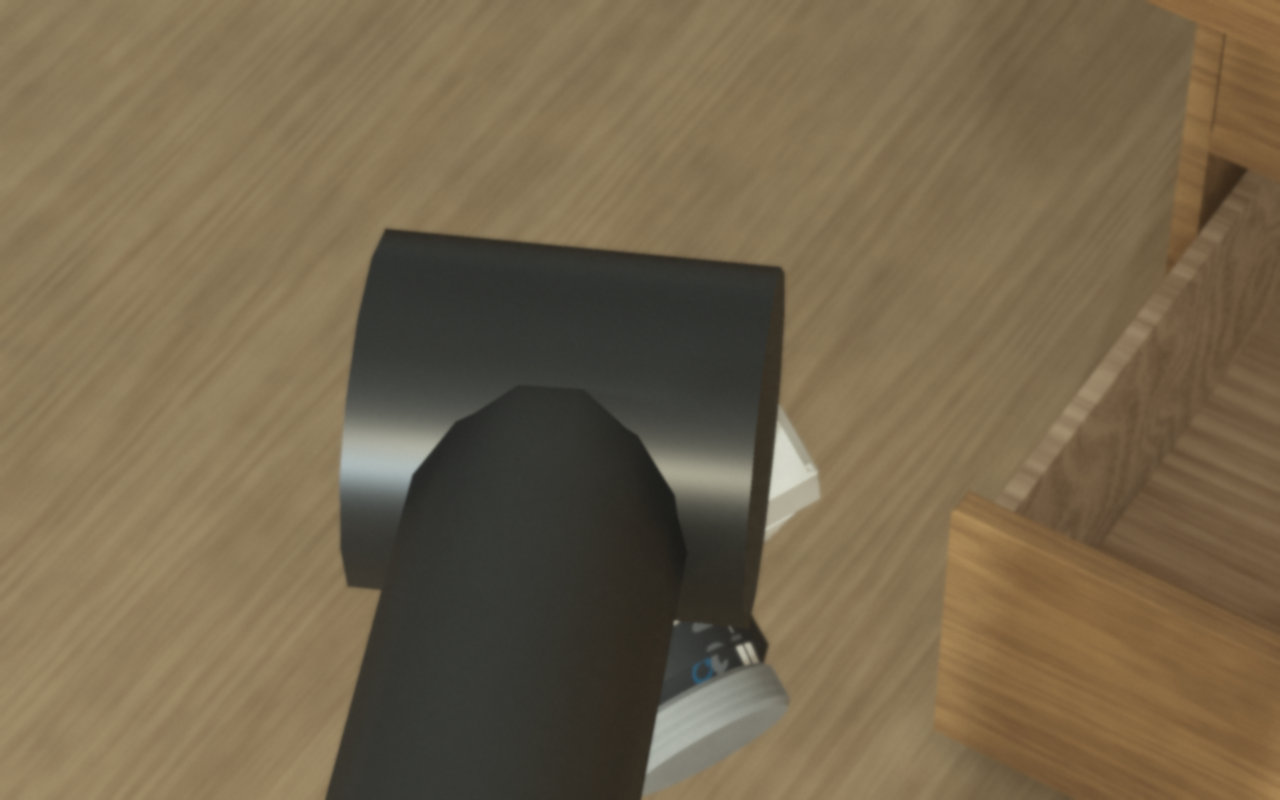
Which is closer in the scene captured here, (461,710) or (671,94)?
(461,710)

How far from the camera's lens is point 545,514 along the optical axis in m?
1.084

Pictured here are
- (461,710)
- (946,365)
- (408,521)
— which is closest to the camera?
(461,710)

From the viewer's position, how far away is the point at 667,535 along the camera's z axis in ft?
3.641

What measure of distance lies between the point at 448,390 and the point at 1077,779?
571mm

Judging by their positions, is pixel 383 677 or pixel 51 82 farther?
pixel 51 82

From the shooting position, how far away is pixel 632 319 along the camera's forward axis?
113.2 centimetres

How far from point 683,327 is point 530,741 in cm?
14.7

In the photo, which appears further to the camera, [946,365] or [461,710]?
[946,365]

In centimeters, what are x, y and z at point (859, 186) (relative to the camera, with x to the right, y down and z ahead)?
(9.0, -8.8, 187.4)

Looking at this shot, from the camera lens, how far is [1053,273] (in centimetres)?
184.1

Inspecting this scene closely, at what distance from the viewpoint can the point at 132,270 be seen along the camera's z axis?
1.841 meters

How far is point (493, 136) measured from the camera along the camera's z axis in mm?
1892

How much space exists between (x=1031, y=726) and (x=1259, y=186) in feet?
0.763

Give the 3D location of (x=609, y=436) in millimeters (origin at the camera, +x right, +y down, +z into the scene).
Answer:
(-7, 9, 1115)

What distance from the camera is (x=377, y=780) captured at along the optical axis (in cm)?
101.6

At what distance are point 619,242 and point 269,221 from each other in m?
0.143

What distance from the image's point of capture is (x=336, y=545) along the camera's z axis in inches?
68.68

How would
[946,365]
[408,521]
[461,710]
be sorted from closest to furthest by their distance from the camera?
[461,710], [408,521], [946,365]

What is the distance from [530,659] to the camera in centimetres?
104.3

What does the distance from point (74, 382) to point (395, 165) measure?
0.172m

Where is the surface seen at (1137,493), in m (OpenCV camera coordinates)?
(0.190, 0.036, 1.743)

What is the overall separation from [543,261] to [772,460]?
96 mm
